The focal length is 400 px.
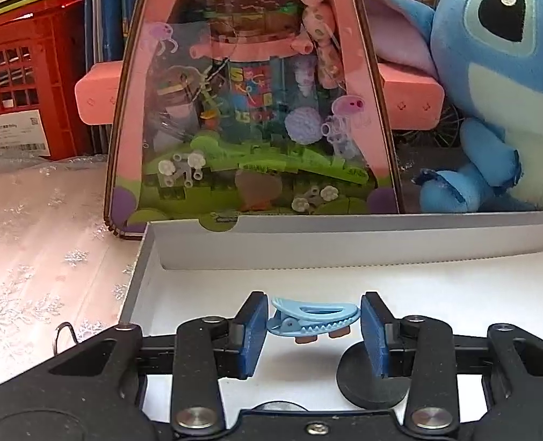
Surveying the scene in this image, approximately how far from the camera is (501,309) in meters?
0.191

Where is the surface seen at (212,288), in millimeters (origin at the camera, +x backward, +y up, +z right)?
(-207, -35, -31)

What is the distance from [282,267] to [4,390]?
16.7 cm

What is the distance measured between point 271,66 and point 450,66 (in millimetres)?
105

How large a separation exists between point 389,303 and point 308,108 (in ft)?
0.365

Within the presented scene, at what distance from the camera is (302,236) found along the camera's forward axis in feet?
0.680

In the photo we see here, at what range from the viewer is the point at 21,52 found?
0.250m

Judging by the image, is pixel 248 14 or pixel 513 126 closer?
pixel 248 14

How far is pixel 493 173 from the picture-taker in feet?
0.699

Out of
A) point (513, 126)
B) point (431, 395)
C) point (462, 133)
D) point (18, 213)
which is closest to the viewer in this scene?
point (431, 395)

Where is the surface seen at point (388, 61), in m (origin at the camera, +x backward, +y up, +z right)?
(-0.239, 0.104, 0.075)

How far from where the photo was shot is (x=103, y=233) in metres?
0.240

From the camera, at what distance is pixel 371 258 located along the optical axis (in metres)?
0.216

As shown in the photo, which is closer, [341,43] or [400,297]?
[341,43]

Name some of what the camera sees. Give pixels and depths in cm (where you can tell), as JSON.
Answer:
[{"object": "white box", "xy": [374, 237], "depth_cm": 20.9}, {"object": "black disc", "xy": [371, 385]}, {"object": "pink display case", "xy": [247, 60], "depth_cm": 19.5}]

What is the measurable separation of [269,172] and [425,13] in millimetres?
142

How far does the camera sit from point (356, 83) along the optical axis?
188 millimetres

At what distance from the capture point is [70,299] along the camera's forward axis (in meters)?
0.197
